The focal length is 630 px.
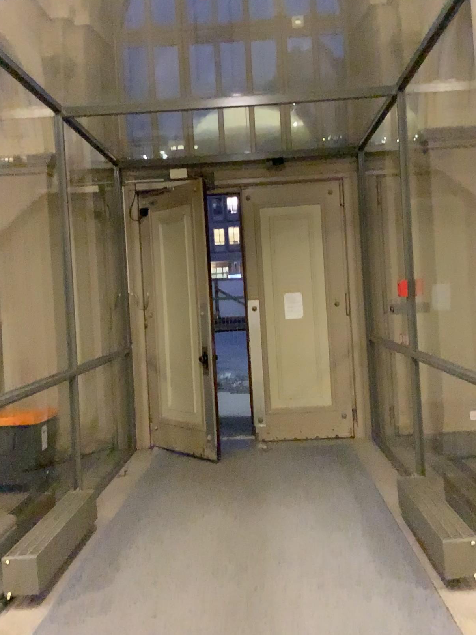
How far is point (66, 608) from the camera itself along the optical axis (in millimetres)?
3399

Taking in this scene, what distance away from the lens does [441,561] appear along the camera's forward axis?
11.4 feet

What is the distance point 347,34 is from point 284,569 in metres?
3.29

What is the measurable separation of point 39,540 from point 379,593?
194cm

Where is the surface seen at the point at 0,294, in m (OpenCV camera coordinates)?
(-1.71, -0.17, 4.57)

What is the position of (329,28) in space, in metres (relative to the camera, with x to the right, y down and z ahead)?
(0.57, -1.80, 3.82)

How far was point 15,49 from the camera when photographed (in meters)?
3.79

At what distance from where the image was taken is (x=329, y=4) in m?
3.50

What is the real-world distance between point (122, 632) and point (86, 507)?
1.29 metres

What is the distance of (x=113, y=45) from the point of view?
3959 millimetres

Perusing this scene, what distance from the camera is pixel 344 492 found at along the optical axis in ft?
16.3

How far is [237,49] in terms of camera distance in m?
4.16

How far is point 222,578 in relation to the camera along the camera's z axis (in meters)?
3.63

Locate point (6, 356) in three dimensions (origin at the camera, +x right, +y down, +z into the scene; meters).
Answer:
(-1.71, 0.29, 4.69)

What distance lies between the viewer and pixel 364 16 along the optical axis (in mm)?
3680
